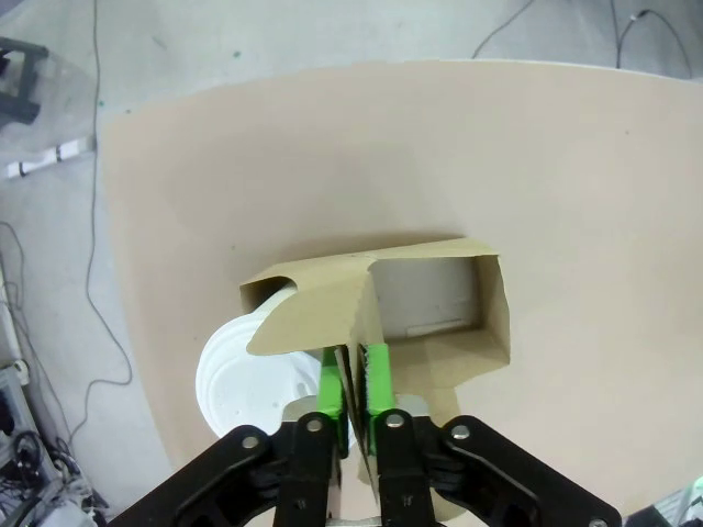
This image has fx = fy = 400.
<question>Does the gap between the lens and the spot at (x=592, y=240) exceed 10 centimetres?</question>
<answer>Yep</answer>
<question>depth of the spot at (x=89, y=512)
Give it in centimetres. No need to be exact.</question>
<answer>131 centimetres</answer>
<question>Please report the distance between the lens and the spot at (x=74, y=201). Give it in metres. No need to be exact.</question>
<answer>1.23 metres</answer>
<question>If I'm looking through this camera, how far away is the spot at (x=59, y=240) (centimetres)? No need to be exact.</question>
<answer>125 centimetres</answer>
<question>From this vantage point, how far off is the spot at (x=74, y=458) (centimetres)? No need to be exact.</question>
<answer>137 centimetres</answer>
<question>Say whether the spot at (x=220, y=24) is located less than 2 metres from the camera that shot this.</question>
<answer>Yep</answer>
